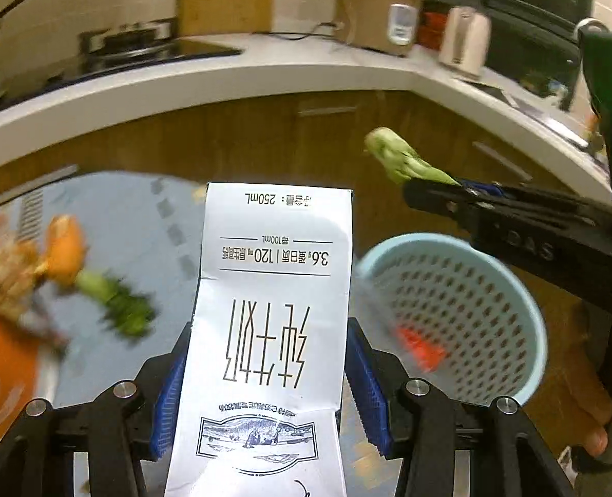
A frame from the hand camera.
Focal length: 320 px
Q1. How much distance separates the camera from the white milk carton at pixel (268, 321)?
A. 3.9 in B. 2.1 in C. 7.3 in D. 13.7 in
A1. A

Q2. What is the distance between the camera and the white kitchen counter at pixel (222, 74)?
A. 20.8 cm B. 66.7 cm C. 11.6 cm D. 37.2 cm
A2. D

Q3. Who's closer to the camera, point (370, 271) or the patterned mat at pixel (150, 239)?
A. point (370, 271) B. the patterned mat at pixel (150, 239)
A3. B

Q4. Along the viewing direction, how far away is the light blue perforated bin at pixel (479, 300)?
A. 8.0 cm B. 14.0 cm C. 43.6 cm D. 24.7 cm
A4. C

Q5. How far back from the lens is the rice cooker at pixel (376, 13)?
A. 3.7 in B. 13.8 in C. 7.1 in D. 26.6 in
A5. D

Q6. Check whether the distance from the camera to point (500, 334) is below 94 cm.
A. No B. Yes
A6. B

